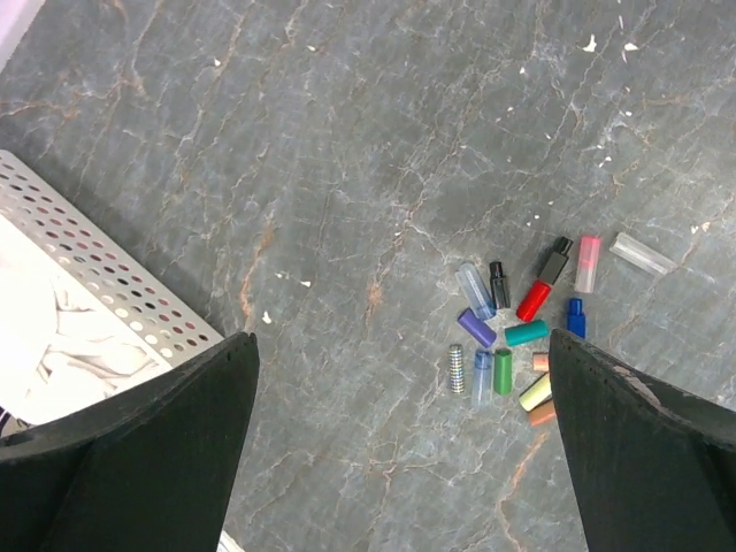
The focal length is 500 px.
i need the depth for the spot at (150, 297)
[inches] 16.1 inches
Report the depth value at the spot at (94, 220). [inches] 17.9 inches
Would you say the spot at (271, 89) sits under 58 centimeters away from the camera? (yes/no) yes
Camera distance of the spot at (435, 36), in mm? 346 millimeters
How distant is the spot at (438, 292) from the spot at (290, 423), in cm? 17.4 centimeters
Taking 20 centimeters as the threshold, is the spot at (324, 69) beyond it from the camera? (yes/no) yes
